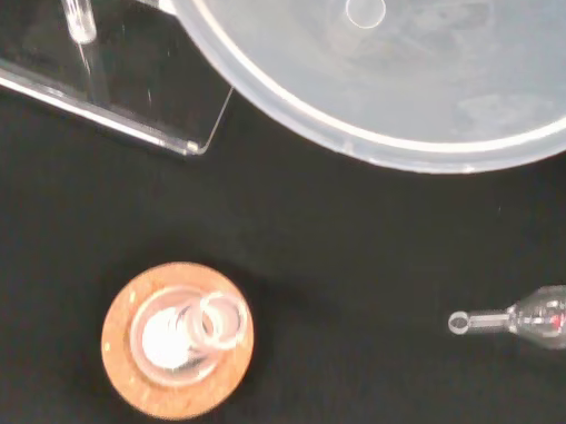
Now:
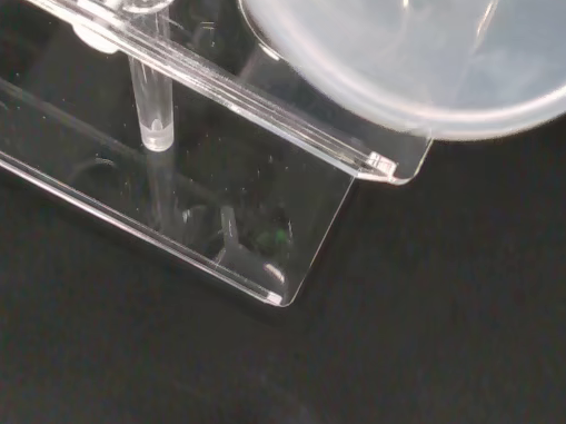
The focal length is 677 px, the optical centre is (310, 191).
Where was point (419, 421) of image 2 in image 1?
[315, 231]
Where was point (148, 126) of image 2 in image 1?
[69, 11]
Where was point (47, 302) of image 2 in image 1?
[2, 161]
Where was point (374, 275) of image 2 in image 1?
[270, 128]
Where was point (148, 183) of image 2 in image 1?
[77, 68]
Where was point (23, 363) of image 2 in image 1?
out of view
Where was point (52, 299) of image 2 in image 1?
[6, 159]
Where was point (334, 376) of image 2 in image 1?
[243, 203]
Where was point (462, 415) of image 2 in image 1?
[348, 225]
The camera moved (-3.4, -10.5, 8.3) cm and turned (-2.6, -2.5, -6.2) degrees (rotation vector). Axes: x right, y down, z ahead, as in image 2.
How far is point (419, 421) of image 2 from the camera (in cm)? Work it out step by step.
In image 1: (315, 231)
Lens distortion: small
With the camera's turn undone = (315, 231) rotated by (2.6, 2.5, 6.2) degrees = (342, 202)
Shift in y = 202 − 421 = -219 px
Pixels from centre = 202 − 191 = 11 px
Depth = (focal length × move down − pixels from centre × move ahead) / shift = (677 × (-10.5) − 11 × 8.3) / (-219) = (-7108.5 − 91.3) / (-219) = -7199.8 / (-219) = 32.9 cm
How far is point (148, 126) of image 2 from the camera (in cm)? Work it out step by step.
In image 1: (69, 11)
Lens distortion: small
With the camera's turn undone = (69, 11) rotated by (2.6, 2.5, 6.2) degrees = (121, -43)
Shift in y = -43 − 126 = -169 px
Pixels from centre = -43 − 191 = -234 px
Depth = (focal length × move down − pixels from centre × move ahead) / shift = (677 × (-10.5) − (-234) × 8.3) / (-169) = (-7108.5 − (-1942.2)) / (-169) = -5166.3 / (-169) = 30.6 cm
